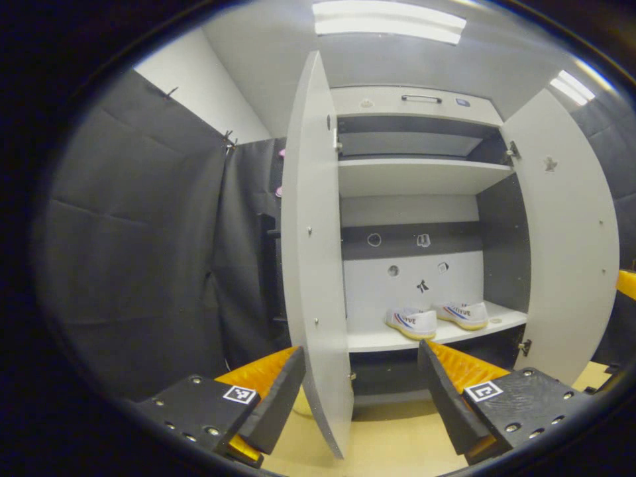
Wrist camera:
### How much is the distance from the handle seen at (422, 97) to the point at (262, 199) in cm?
99 cm

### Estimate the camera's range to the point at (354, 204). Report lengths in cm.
75 cm

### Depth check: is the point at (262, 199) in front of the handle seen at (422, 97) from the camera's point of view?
Nope

